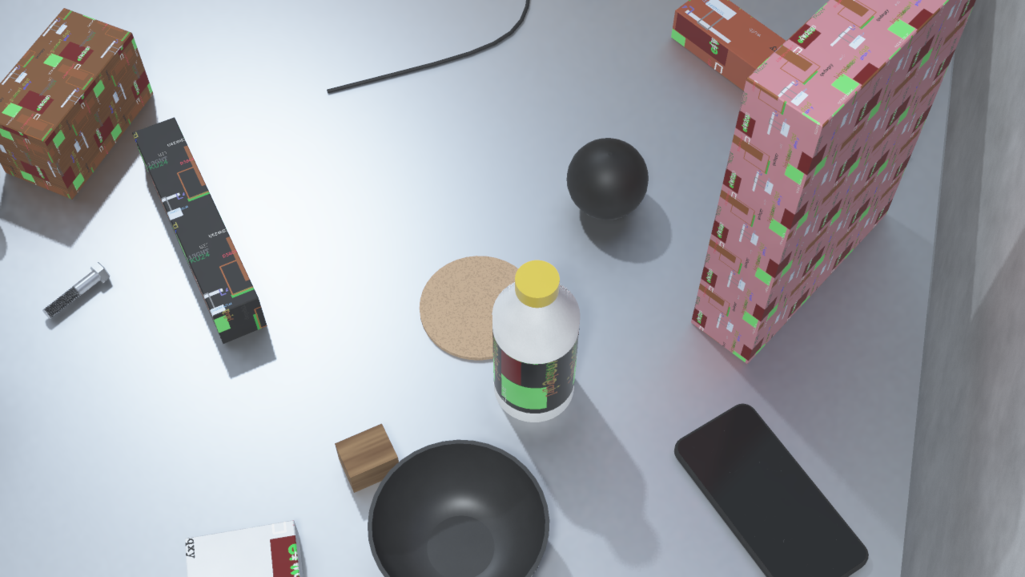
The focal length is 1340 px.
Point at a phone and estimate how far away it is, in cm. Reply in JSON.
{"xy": [769, 498], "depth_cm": 97.2}
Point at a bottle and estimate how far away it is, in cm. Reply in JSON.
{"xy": [535, 344], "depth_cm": 91.8}
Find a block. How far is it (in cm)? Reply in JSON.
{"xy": [367, 457], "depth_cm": 96.8}
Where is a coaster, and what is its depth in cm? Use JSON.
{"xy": [464, 304], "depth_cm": 106.3}
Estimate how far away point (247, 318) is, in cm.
103.5
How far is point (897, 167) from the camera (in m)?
1.032
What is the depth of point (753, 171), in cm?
86.6
